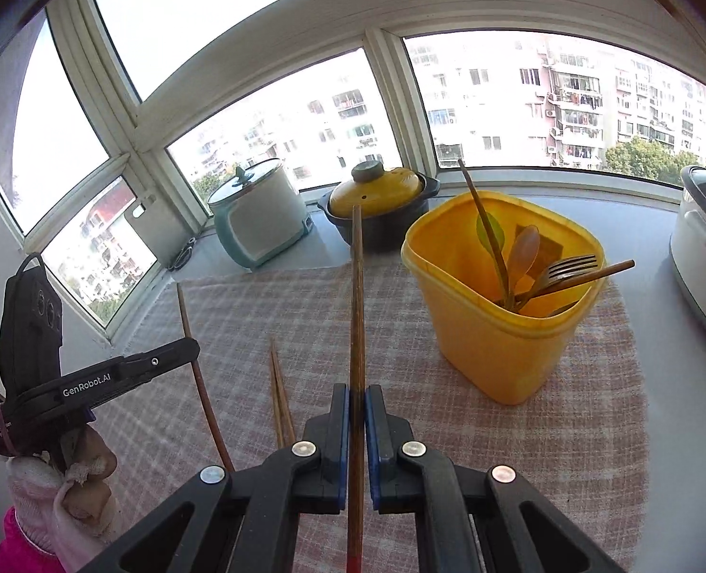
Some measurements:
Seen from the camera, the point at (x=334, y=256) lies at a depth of 48.2 cm.
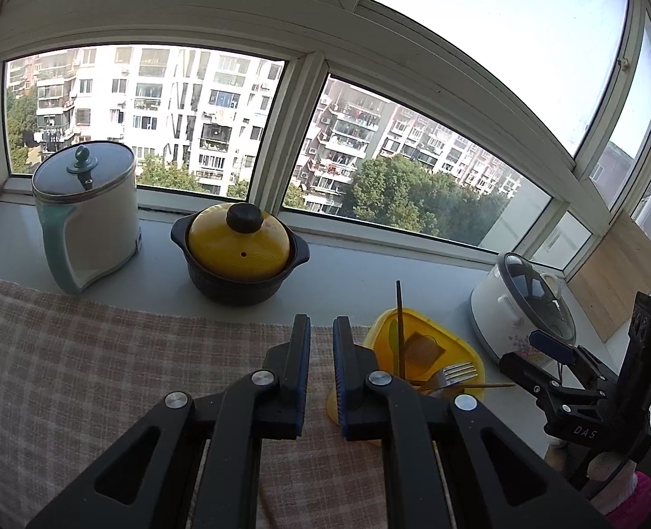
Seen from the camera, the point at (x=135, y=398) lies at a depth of 23.5 cm.
